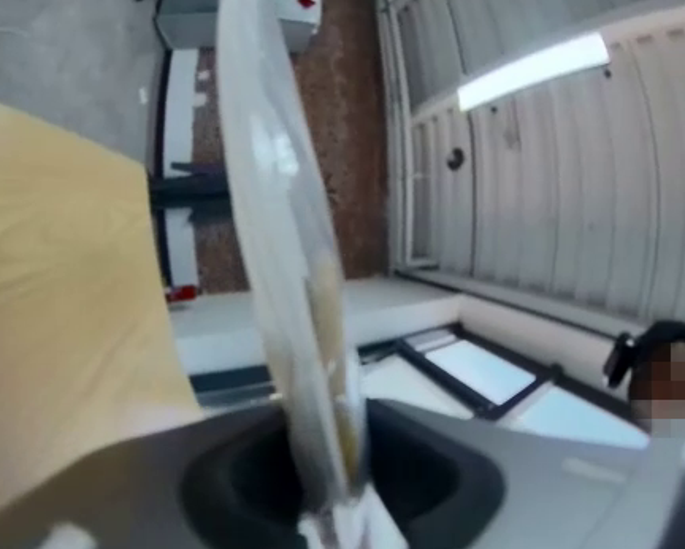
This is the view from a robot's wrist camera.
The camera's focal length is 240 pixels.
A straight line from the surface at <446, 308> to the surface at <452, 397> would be 2.8 feet long.
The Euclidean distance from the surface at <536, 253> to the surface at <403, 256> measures 4.2 feet.
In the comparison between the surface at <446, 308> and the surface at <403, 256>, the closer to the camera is the surface at <446, 308>.
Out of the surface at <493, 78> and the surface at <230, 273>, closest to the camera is the surface at <493, 78>.
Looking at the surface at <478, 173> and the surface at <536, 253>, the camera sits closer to the surface at <536, 253>.
